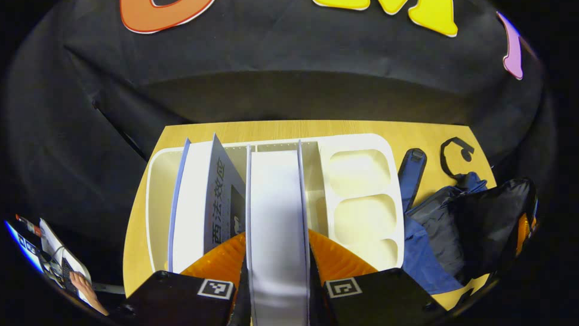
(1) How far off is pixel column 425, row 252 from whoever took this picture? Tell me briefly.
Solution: Estimated at 274 mm.
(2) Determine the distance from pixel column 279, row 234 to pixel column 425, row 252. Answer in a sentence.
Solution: The distance is about 366 mm.
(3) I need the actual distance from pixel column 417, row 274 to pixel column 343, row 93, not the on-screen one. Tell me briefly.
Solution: Just about 488 mm.
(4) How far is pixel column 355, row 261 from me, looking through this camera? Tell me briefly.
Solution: Roughly 88 mm.
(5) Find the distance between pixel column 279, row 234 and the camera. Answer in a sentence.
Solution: Its depth is about 106 mm.
